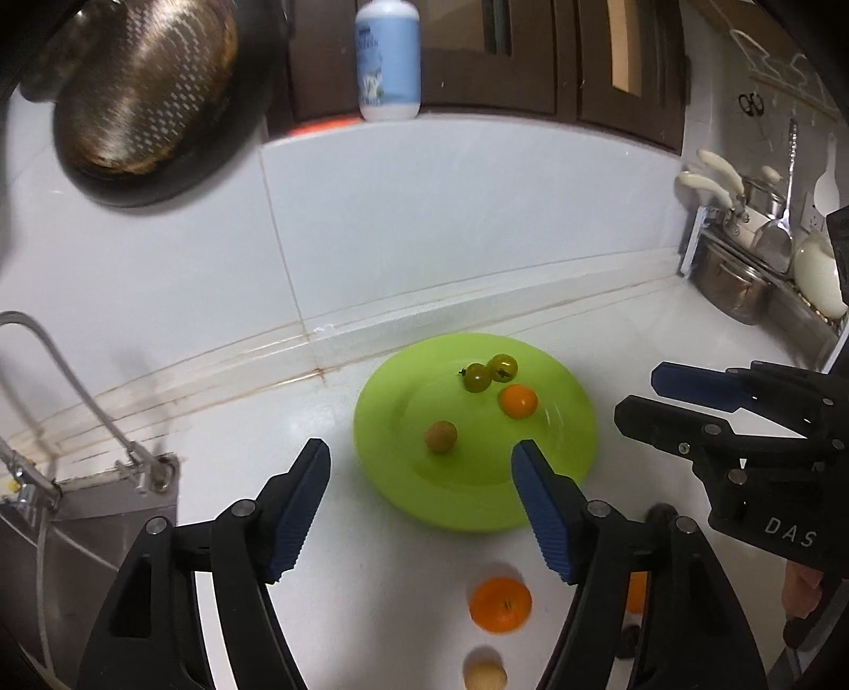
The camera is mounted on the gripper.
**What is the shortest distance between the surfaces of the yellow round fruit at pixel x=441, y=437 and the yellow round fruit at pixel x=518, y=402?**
5.3 cm

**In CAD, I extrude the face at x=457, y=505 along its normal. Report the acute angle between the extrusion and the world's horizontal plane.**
74°

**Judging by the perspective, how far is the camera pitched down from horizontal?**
40°

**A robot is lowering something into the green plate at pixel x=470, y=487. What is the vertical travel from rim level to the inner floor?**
1.6 cm

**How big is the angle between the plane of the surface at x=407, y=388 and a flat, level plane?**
23°

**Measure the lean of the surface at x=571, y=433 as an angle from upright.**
73°

